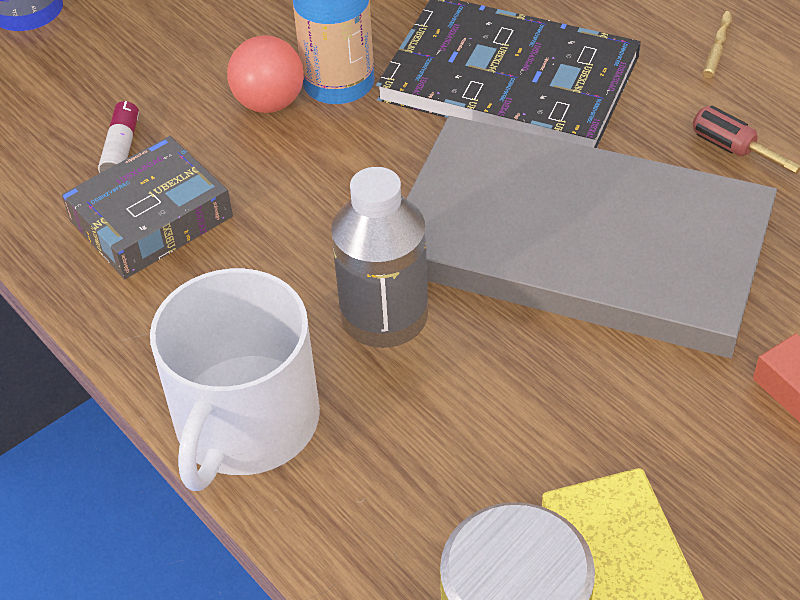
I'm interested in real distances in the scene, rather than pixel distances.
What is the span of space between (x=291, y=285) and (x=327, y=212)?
7.1 centimetres

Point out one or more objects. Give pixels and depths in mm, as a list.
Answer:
- bottle (380, 261): 813 mm
- screwdriver (734, 136): 964 mm

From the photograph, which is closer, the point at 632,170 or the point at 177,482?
the point at 177,482

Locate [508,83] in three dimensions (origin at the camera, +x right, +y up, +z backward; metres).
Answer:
(0.081, 0.162, -1.015)

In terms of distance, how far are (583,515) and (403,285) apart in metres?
0.182

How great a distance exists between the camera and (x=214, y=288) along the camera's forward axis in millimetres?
817

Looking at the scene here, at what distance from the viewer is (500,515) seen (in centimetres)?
66.6

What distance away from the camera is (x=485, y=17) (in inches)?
41.97

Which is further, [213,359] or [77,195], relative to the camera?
[77,195]

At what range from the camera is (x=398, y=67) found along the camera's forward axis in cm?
103.1

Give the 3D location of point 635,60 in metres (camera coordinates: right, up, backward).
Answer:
(0.182, 0.185, -1.049)

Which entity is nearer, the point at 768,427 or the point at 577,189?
the point at 768,427

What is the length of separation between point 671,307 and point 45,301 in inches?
16.29

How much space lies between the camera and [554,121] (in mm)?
986

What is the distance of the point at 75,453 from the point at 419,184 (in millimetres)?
996

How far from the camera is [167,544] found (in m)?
1.693

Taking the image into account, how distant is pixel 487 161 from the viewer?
3.122ft

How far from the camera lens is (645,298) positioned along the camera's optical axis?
86.6 centimetres
